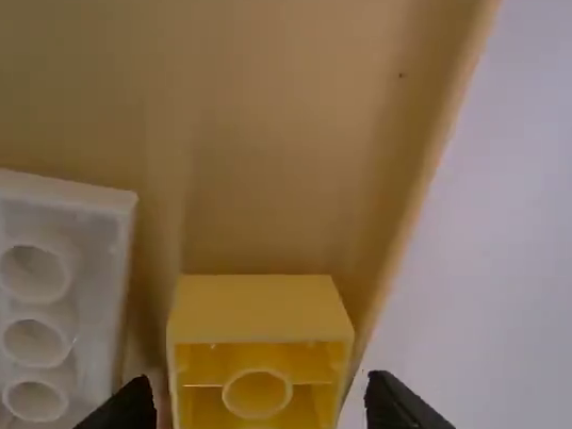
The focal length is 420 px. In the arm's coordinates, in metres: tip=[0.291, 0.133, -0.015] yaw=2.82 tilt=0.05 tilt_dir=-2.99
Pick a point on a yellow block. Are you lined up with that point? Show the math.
Yellow block: pixel (261, 308)
Spot straight below the gripper: (262, 396)
Error right in the image ≈ -0.001 m
Error up in the image ≈ 0.028 m
Image right, in the arm's axes = (cos(yaw), sin(yaw)) = (cos(2.82), sin(2.82)) = (-0.949, 0.316)
Image up, in the arm's axes = (-sin(yaw), cos(yaw)) = (-0.316, -0.949)
Move = error right * image right + error up * image up = -0.001 * (-0.949, 0.316) + 0.028 * (-0.316, -0.949) = (-0.008, -0.027) m
Goal = tip + move = (0.291, 0.133) + (-0.008, -0.027) = (0.283, 0.106) m
Distance to move = sqrt((-0.008)^2 + (-0.027)^2) = 0.028 m
Lined up (within 0.02 m)? 0.028 >= 0.02, so no
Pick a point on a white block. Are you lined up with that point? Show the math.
White block: pixel (35, 306)
Spot straight below the gripper: (262, 396)
Error right in the image ≈ -0.044 m
Error up in the image ≈ 0.027 m
Image right, in the arm's axes = (cos(yaw), sin(yaw)) = (cos(2.82), sin(2.82)) = (-0.949, 0.316)
Image up, in the arm's axes = (-sin(yaw), cos(yaw)) = (-0.316, -0.949)
Move = error right * image right + error up * image up = -0.044 * (-0.949, 0.316) + 0.027 * (-0.316, -0.949) = (0.033, -0.040) m
Goal = tip + move = (0.291, 0.133) + (0.033, -0.040) = (0.324, 0.093) m
Distance to move = sqrt(0.033^2 + (-0.040)^2) = 0.052 m
Lined up (within 0.02 m)? 0.052 >= 0.02, so no
